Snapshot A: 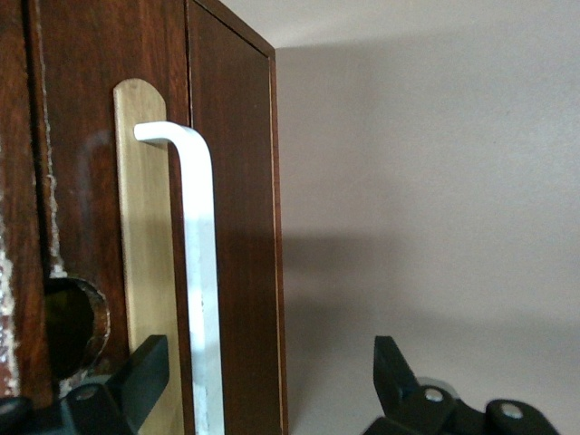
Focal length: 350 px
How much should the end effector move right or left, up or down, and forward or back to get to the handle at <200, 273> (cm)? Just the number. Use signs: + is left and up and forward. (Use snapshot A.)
(2.9, 4.1, -1.0)
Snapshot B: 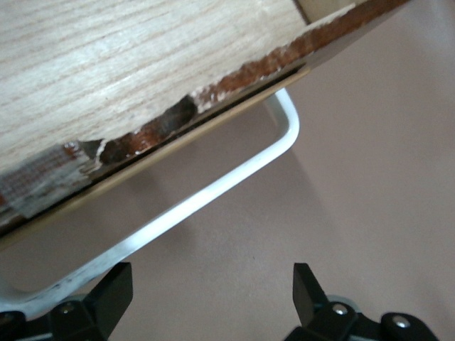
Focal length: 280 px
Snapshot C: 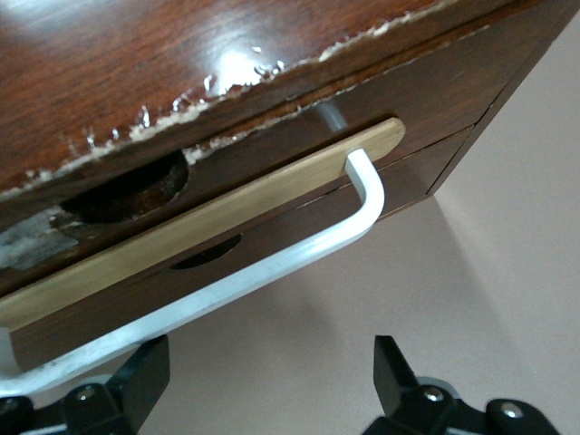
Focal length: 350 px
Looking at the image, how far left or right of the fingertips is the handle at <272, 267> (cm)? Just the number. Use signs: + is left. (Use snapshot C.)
-0.3
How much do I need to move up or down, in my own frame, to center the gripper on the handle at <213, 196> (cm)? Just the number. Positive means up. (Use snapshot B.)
5.3
